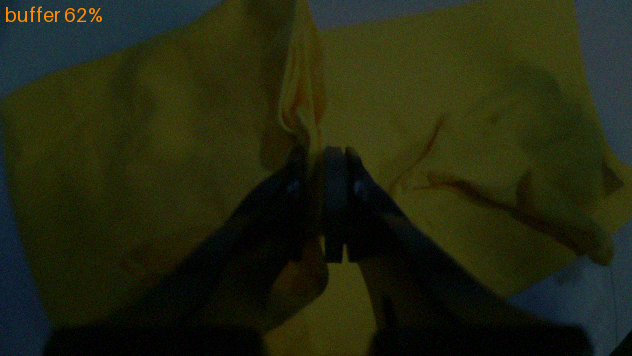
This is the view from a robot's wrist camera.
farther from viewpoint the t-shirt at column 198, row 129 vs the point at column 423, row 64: point at column 423, row 64
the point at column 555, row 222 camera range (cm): 20.6
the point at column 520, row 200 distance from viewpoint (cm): 20.4
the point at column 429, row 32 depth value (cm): 22.5
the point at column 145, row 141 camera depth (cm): 16.1
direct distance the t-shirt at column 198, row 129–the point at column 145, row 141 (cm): 3.1
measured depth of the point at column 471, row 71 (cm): 23.2
